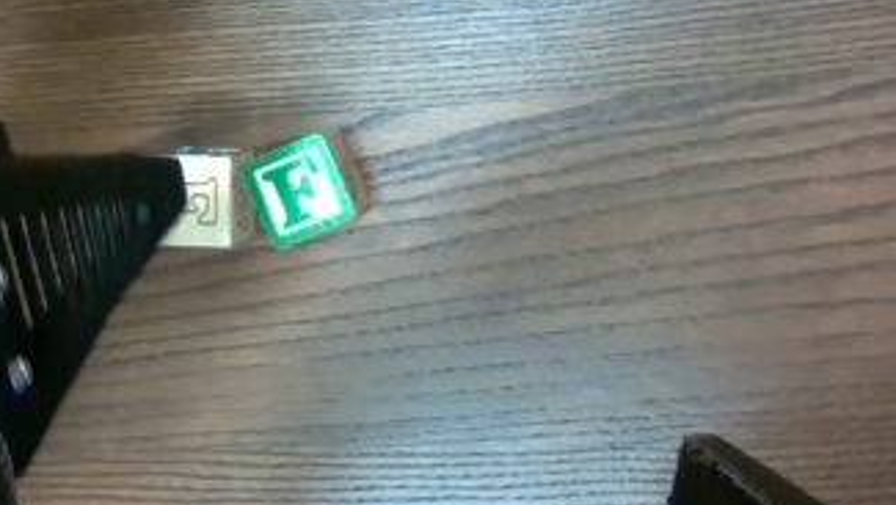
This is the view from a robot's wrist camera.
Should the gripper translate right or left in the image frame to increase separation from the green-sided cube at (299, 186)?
right
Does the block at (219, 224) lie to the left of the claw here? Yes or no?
yes
